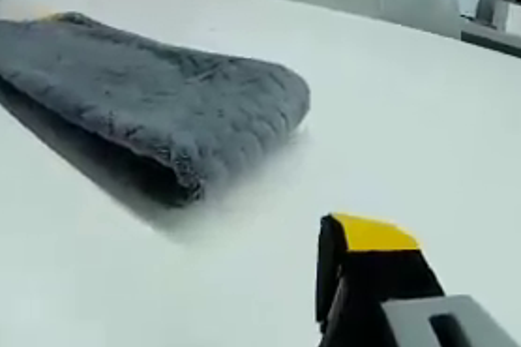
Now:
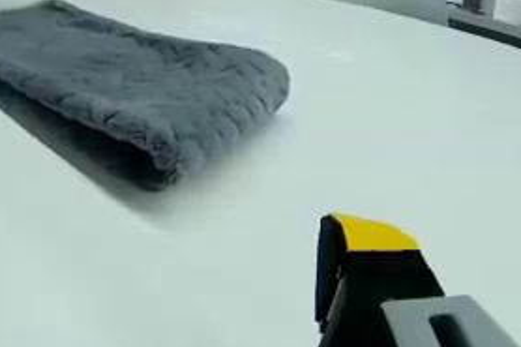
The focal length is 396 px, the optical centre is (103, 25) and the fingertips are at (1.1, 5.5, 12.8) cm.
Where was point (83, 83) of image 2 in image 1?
[103, 96]
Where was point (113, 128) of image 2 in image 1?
[135, 143]
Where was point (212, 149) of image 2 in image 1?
[235, 165]
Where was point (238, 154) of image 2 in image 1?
[261, 170]
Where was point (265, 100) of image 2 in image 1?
[287, 115]
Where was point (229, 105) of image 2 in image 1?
[252, 121]
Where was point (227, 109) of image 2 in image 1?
[250, 125]
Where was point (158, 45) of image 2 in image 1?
[177, 58]
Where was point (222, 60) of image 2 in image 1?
[243, 74]
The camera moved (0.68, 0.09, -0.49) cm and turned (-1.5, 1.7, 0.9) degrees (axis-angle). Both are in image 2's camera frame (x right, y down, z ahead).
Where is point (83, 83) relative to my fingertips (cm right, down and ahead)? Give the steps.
Same point in image 1: (103, 96)
Lens distortion: small
With the camera's turn undone = (103, 96) rotated by (1.5, -1.7, -0.9) degrees = (92, 85)
Shift in x = 92 - 83 = 9 px, too small to triangulate
Depth ≈ 29.2 cm
Right of the camera = (x - centre x) × depth / focal length = (83 - 103) × 29.2 / 396 = -1.5 cm
Down from the camera = (y - centre y) × depth / focal length = (83 - 25) × 29.2 / 396 = 4.3 cm
From the fingertips = (right, down, depth) - fingertips = (-1.5, 4.3, 29.2) - (1.1, 5.5, 12.8) = (-2.6, -1.2, 16.4) cm
Between the fingers? no
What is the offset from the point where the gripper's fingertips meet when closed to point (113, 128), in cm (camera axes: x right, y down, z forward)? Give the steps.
Same point in image 1: (135, 143)
Lens distortion: small
With the camera's turn undone = (135, 143) rotated by (1.5, -1.7, -0.9) degrees = (125, 131)
Shift in x = 125 - 113 = 12 px
Pixels from centre = 125 - 103 = 22 px
Depth = (focal length × move right - pixels from centre × move ahead) / shift = (396 × 0.68 - 22 × (-0.49)) / 12 = (269.28 - (-10.78)) / 12 = 280.06 / 12 = 23.3 cm
Right of the camera = (x - centre x) × depth / focal length = (113 - 103) × 23.3 / 396 = 0.6 cm
Down from the camera = (y - centre y) × depth / focal length = (128 - 25) × 23.3 / 396 = 6.1 cm
From the fingertips = (right, down, depth) - fingertips = (0.6, 6.1, 23.3) - (1.1, 5.5, 12.8) = (-0.5, 0.6, 10.5) cm
Between the fingers? no
